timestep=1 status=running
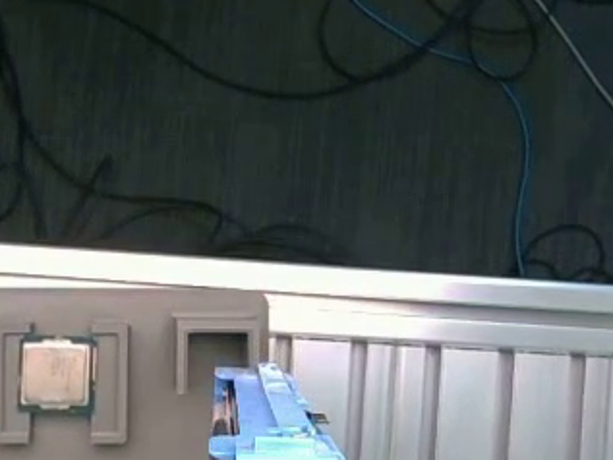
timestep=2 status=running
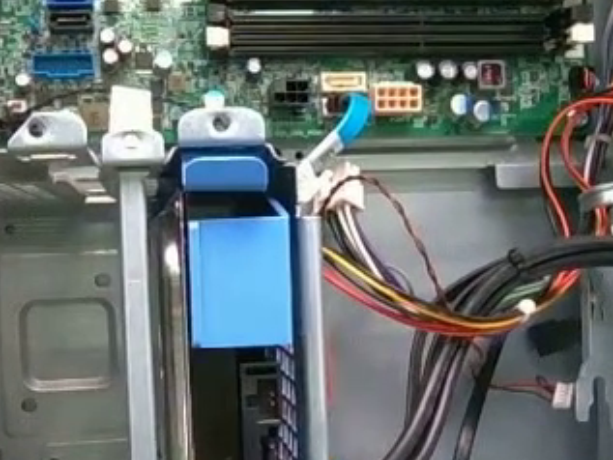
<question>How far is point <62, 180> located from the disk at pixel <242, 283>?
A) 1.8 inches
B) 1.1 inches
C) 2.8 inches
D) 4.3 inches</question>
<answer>C</answer>
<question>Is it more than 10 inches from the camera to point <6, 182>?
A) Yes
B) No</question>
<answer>B</answer>
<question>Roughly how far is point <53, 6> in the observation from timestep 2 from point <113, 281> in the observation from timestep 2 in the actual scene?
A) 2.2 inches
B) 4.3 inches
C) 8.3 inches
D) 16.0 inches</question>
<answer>B</answer>
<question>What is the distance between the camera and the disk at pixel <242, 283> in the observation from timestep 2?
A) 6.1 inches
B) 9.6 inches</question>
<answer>A</answer>
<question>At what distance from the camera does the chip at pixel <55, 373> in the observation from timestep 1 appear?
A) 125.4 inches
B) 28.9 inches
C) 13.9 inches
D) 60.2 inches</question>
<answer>C</answer>
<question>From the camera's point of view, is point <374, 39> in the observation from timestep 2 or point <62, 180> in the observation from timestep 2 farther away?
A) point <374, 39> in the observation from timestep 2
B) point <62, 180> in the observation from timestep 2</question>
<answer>A</answer>
